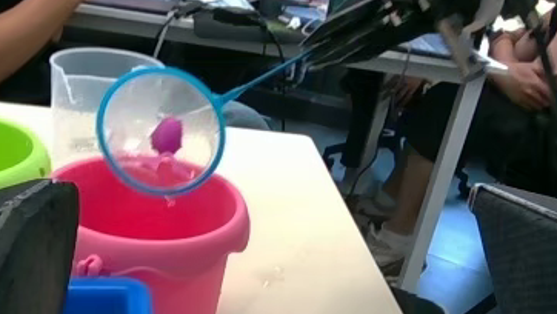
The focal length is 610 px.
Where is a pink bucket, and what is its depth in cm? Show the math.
Position in the image: (170, 243)
Edges: (92, 275), (246, 241)
Size in the image = sqrt((246 - 92)^2 + (275 - 241)^2) = 158 px
Physical size: about 7.8 cm
Depth = focal length * physical size / size in the image = 610 * 7.8 / 158 = 30.1 cm
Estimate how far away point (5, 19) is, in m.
0.89
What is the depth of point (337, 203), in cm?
54.1
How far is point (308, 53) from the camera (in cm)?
40.9
